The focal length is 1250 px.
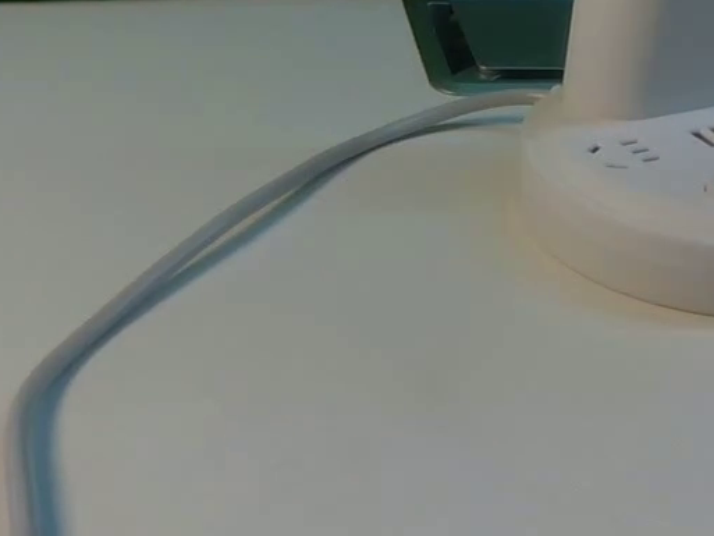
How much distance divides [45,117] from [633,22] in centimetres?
23.3

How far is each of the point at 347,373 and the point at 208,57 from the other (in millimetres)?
229

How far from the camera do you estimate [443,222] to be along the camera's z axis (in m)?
0.443

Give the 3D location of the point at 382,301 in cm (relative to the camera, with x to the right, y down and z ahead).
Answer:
(0.8, 1.1, 40.4)

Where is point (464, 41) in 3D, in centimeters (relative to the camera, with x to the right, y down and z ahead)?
(4.9, -10.5, 58.0)

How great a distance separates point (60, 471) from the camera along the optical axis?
33.4 centimetres

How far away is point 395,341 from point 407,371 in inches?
0.57

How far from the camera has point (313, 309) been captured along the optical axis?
0.399 meters

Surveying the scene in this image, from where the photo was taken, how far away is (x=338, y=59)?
1.834 feet

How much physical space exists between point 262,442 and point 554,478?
0.263ft

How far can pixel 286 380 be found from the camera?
1.211 feet

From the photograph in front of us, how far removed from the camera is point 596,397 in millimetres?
365

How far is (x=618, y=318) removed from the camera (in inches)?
15.66

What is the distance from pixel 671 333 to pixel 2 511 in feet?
0.674

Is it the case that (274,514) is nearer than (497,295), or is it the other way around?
(274,514)

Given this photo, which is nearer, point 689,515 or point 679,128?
point 689,515

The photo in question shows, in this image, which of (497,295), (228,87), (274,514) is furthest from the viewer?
(228,87)

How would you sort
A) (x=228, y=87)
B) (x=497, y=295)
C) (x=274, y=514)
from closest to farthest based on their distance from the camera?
(x=274, y=514), (x=497, y=295), (x=228, y=87)

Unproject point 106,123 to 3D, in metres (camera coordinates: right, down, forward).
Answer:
(-0.099, -0.057, 0.501)

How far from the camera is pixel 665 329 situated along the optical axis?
394mm

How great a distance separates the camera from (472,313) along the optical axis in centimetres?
39.9

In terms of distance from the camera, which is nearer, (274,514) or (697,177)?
(274,514)

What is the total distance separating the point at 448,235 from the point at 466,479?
12.1cm
